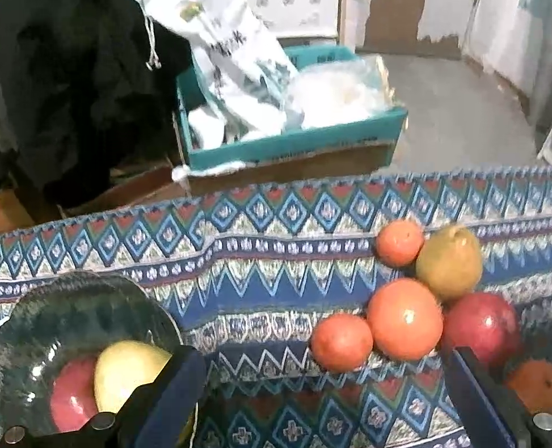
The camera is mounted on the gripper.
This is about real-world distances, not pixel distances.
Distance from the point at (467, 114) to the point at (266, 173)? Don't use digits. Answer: One hundred eight centimetres
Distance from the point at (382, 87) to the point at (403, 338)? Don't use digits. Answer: Thirty-nine centimetres
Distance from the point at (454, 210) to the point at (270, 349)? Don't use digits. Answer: Twenty-five centimetres
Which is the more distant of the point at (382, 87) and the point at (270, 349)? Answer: The point at (382, 87)
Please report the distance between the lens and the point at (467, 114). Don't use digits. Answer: One hundred nineteen centimetres
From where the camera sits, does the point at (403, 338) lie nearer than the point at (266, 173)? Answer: Yes
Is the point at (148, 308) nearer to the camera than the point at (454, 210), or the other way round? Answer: The point at (148, 308)
